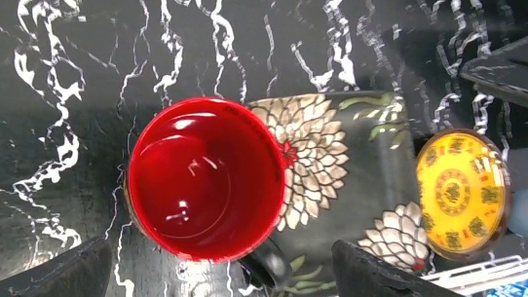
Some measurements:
Operator: Robot, is the yellow plate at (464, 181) under 75 cm from your finger tips?
Robot: yes
Operator: Quick one: fingertip distance to the mug at (204, 186)?
Robot: roughly 17.6 cm
Operator: Which direction and how far sideways to align the fingertips with the floral saucer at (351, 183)?
Robot: right 13.0 cm
Operator: How far forward, along the gripper's axis, is the floral saucer from the tips of the jaws?
Robot: roughly 19.1 cm
